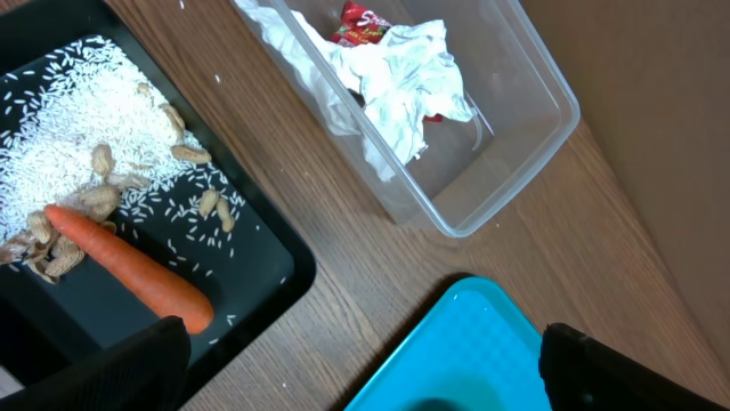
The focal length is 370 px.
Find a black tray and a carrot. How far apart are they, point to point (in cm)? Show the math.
Black tray: at (70, 319), depth ~ 26.4 cm
Carrot: at (168, 295), depth ~ 26.4 cm
Difference in the image plane ~ 7.4 cm
Depth difference = 26.4 - 26.4 = 0.0 cm
Total distance = sqrt(difference in the image plane**2 + depth difference**2) = sqrt(7.4**2 + 0.0**2) = 7.4 cm
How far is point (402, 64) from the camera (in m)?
0.32
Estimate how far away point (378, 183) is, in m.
0.34
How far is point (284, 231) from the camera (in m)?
0.32
